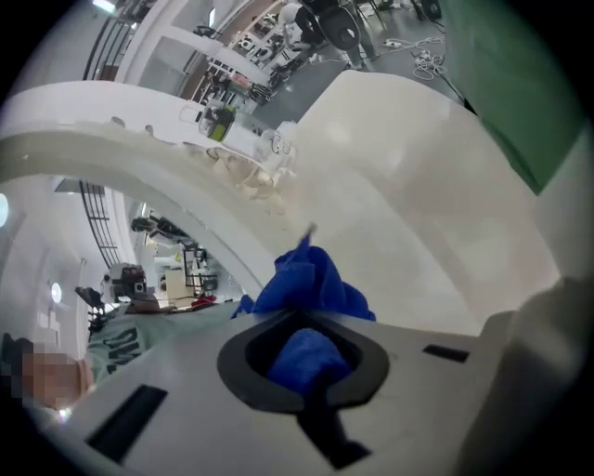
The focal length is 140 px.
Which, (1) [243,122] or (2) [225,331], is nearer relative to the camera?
(2) [225,331]

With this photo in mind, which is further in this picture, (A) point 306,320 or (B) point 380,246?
(B) point 380,246

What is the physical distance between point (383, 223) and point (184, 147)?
29.4cm

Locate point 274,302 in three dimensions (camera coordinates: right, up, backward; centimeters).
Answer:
(-1.7, -4.7, -9.6)

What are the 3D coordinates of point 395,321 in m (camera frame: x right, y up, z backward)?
(0.120, -0.102, -0.134)

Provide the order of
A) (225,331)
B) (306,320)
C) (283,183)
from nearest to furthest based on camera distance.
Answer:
(225,331)
(306,320)
(283,183)

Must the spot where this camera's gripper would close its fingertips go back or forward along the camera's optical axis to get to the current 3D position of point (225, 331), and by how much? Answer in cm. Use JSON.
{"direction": "back", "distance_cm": 4.5}

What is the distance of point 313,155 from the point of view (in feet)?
0.794

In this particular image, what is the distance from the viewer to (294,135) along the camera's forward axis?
277 millimetres

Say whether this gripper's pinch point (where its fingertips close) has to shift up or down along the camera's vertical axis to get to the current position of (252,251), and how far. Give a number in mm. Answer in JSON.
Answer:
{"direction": "up", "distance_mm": 40}

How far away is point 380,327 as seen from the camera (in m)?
0.063

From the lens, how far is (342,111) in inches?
10.15

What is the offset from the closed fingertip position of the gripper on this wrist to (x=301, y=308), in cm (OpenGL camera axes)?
(-0.5, 0.0, 1.1)

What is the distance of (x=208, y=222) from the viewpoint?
0.431 feet

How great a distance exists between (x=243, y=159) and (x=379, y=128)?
0.816 feet

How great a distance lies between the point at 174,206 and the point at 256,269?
0.114 metres

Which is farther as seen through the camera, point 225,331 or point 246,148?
point 246,148

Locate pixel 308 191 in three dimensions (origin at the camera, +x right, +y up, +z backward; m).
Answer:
(0.020, 0.081, -0.238)

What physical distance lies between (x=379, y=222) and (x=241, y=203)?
175mm

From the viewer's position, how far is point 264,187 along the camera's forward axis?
23.3 centimetres

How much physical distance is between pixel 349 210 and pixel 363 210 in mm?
20

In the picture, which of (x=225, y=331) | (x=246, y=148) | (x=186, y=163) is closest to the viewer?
(x=225, y=331)

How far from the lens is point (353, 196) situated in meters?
0.192

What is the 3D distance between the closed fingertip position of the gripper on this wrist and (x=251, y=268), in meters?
0.063

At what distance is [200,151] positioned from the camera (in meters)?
0.184

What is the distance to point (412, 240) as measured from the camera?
5.55 inches

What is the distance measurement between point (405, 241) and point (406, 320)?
9.6cm
